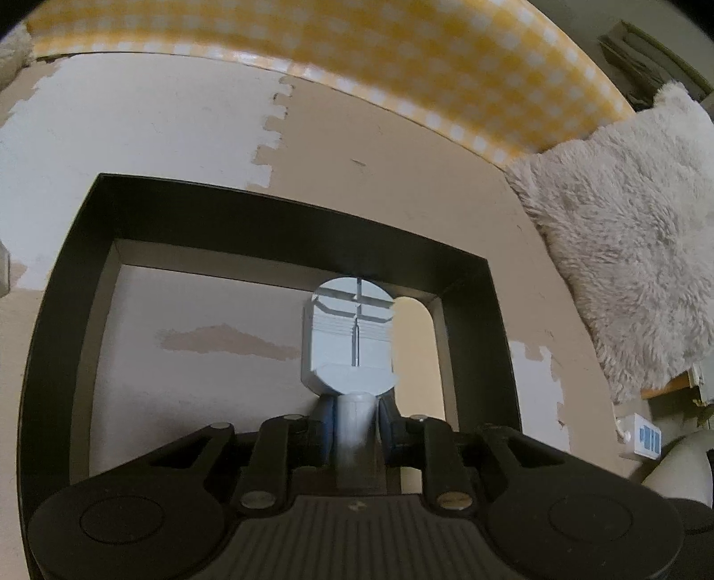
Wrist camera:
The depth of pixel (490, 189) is 37.0 centimeters.
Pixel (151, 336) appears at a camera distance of 14.8 centimeters.
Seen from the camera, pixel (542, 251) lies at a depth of 37.3 centimeters.
